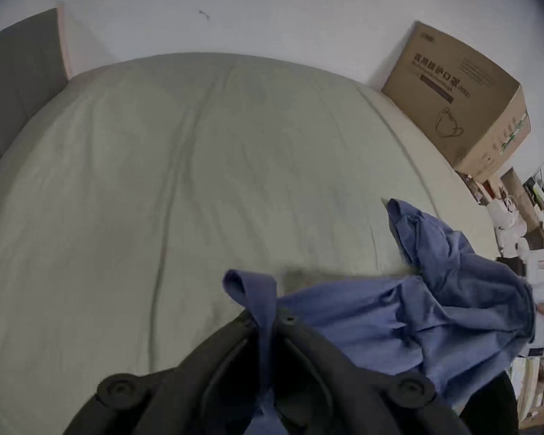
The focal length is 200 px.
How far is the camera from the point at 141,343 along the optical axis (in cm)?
12.9

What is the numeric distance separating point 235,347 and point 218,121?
33.7 cm

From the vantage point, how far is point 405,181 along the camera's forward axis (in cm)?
36.3

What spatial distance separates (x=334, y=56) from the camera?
2.313ft

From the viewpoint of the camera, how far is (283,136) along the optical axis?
1.076 feet

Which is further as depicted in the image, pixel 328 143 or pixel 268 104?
pixel 268 104

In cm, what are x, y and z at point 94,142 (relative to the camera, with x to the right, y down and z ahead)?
(-29.2, -12.8, 23.4)

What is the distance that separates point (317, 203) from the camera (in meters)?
0.262

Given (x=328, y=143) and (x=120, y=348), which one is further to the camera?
(x=328, y=143)

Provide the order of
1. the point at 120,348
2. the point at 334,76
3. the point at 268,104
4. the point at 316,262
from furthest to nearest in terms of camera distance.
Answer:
the point at 334,76, the point at 268,104, the point at 316,262, the point at 120,348

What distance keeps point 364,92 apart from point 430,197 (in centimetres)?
59.2

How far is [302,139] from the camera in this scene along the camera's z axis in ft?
1.105

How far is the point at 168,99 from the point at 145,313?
39.1 centimetres

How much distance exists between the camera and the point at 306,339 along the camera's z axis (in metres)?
0.074

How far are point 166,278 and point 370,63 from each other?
116.5cm

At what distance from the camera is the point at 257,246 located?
0.208 metres

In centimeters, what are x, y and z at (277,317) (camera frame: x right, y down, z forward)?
(0.3, 4.9, 9.2)

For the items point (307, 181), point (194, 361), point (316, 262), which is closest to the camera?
point (194, 361)

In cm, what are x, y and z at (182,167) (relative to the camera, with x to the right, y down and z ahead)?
(-11.6, -6.7, 24.3)

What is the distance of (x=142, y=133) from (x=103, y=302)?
0.256 metres

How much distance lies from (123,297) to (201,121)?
11.36 inches

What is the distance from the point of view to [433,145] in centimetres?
62.2
